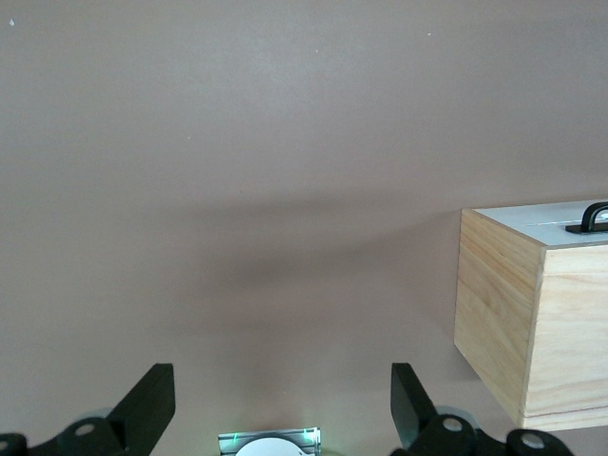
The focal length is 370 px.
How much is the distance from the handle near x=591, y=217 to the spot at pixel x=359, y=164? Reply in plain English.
The spot at pixel x=359, y=164 lies at a distance from the handle near x=591, y=217 of about 30.4 cm.

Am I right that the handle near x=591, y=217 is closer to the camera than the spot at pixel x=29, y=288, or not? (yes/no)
yes

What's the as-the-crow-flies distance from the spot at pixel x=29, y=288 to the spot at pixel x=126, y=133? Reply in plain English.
The straight-line distance between the spot at pixel x=29, y=288 and the spot at pixel x=126, y=133 is 30.5 cm.

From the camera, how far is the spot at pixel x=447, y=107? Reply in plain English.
The camera sees the spot at pixel x=447, y=107 at a depth of 55.0 cm.

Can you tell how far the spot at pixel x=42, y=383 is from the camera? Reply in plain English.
The spot at pixel x=42, y=383 sits 64.2 cm from the camera.

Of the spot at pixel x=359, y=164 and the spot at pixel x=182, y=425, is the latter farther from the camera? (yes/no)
yes

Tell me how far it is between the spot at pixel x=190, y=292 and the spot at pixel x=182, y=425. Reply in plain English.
Measured point to point, the spot at pixel x=190, y=292 and the spot at pixel x=182, y=425 are 27.8 cm apart.

